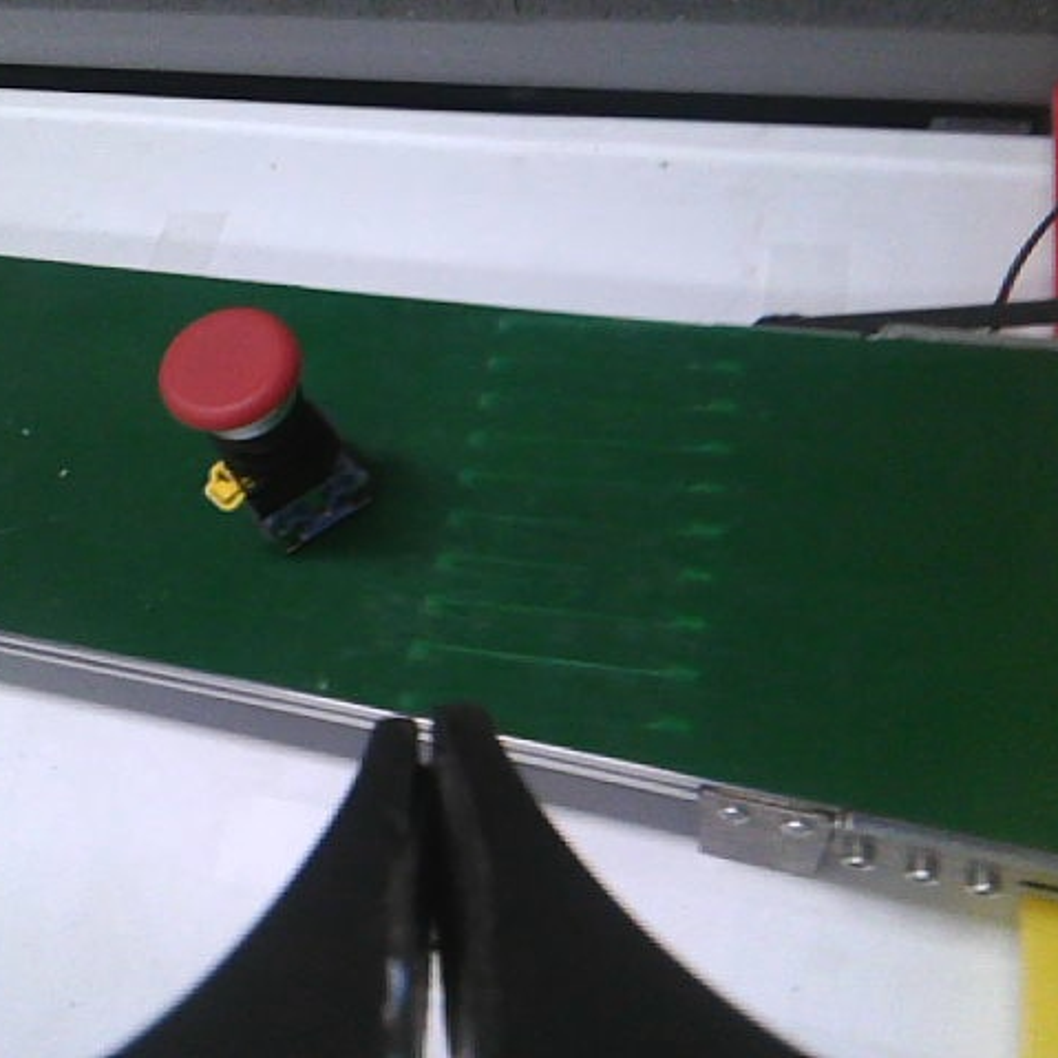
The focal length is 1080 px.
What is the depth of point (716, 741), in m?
0.29
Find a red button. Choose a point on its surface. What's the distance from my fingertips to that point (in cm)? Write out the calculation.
Where the fingertips would meet: pixel (449, 801), depth ~ 11.7 cm
Red button: pixel (230, 367), depth ~ 28.2 cm
Ahead = object depth - fingertip depth = 28.2 - 11.7 = 16.5 cm
Right of the fingertips ~ -5.2 cm
Down from the fingertips ~ -6.7 cm
Distance = sqrt(ahead**2 + right**2 + down**2) = sqrt(16.5**2 + (-5.2)**2 + (-6.7)**2) = 18.6 cm
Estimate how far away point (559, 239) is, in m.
0.47
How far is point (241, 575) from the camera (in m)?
0.34
